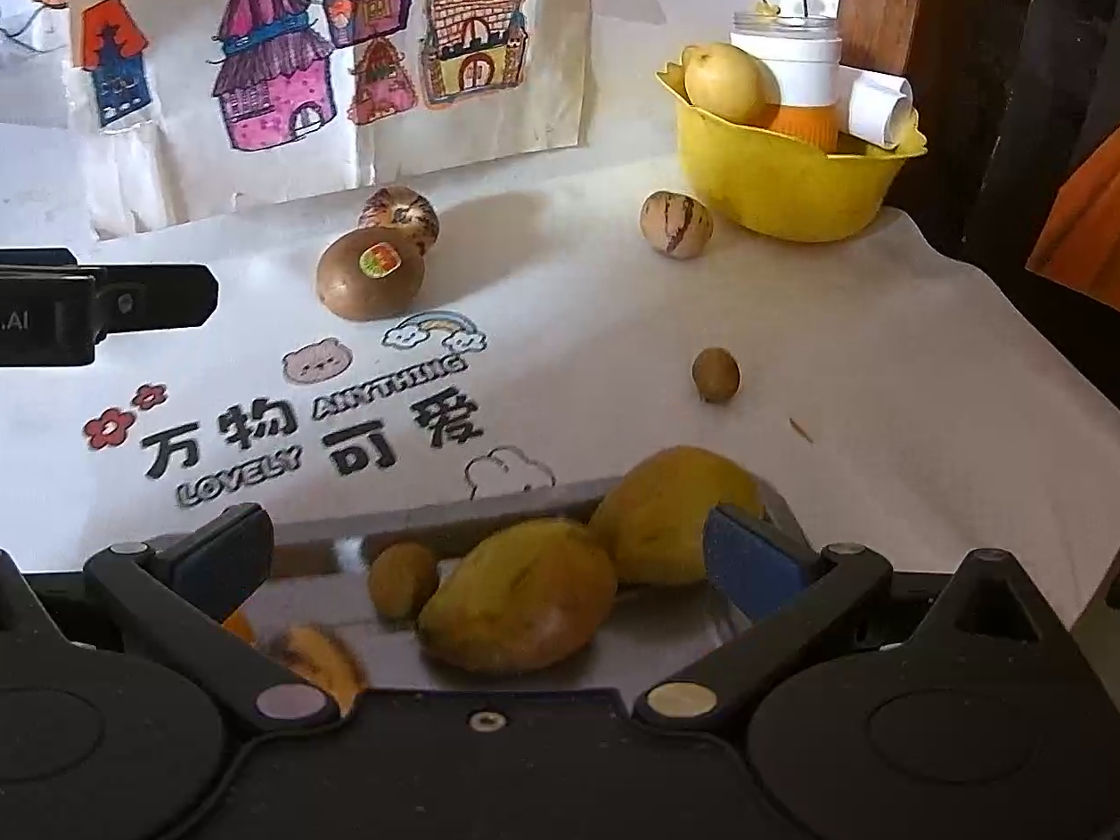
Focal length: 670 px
Would the small brown fruit at (369,272) be in the half of this photo touching the neighbouring image if the neighbour went on the left?
Answer:
Yes
For someone looking through this camera's viewfinder, is the yellow bowl at (774,183) on their right or left?
Answer:
Right
Pushing it away from the image centre, which direction does the yellow bowl at (774,183) go: right or left?
Answer:
Right
If the camera panned right, would the small brown fruit at (369,272)'s distance from the centre of the view grow?
Answer:
Yes
